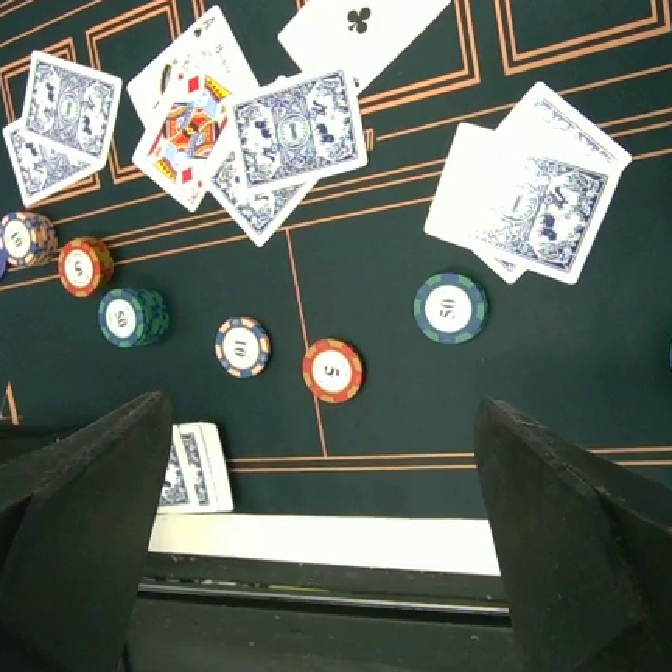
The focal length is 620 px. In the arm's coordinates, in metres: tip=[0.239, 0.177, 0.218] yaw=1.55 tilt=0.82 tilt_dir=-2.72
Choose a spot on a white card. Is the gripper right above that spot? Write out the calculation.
White card: pixel (207, 47)
Going straight down, the gripper lands at: (484, 315)
Offset right in the picture ≈ -0.181 m
Offset up in the picture ≈ 0.163 m
Picture right, in the arm's axes = (cos(yaw), sin(yaw)) = (cos(1.55), sin(1.55)) = (0.021, 1.000)
Picture up, in the arm's axes = (-sin(yaw), cos(yaw)) = (-1.000, 0.021)
Move = offset right × picture right + offset up × picture up = -0.181 × (0.021, 1.000) + 0.163 × (-1.000, 0.021) = (-0.167, -0.178) m
Goal = tip + move = (0.239, 0.177) + (-0.167, -0.178) = (0.072, -0.001) m
Distance to move = √((-0.167)² + (-0.178)²) = 0.244 m
Lined up (within 0.02 m)? 0.244 ≥ 0.02, so no
